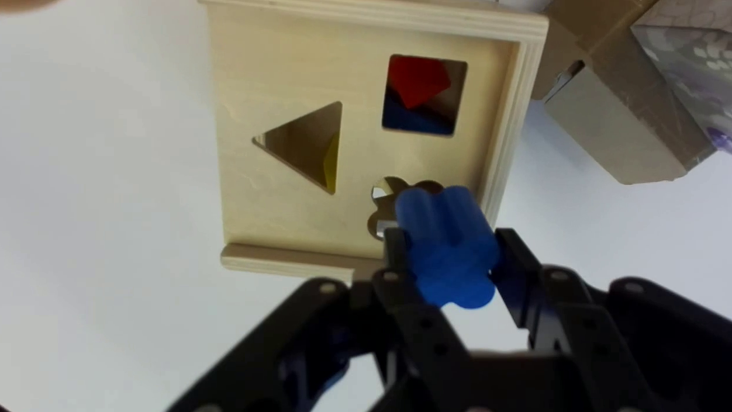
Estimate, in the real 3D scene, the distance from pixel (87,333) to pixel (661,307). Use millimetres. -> 519 millimetres.
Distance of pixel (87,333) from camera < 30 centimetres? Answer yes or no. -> No.
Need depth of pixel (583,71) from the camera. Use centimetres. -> 26.0 centimetres.
